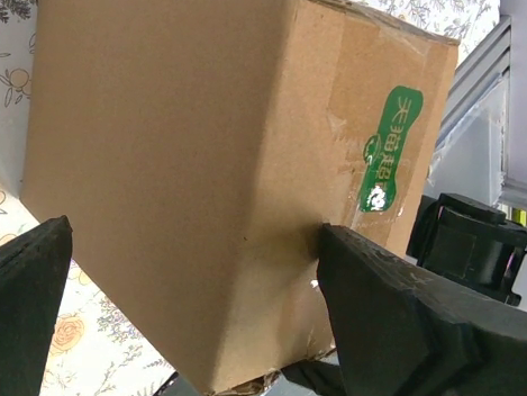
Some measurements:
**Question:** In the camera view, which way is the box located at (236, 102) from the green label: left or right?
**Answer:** left

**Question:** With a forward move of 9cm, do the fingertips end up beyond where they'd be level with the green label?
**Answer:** Yes.

